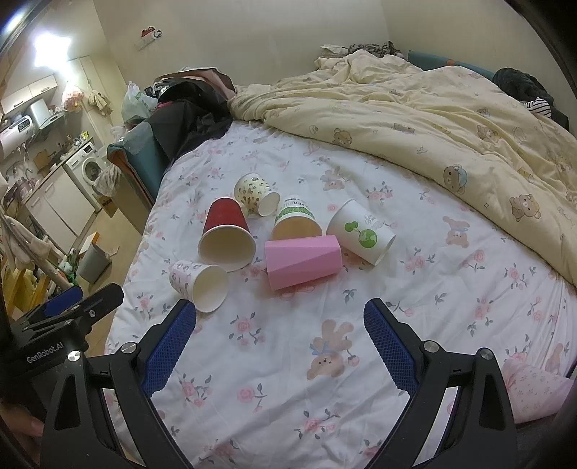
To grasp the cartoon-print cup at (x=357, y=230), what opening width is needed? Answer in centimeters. about 5.8 cm
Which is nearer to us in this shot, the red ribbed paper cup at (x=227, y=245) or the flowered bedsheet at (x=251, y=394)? the flowered bedsheet
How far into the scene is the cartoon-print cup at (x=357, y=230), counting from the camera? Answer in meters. about 0.280 m
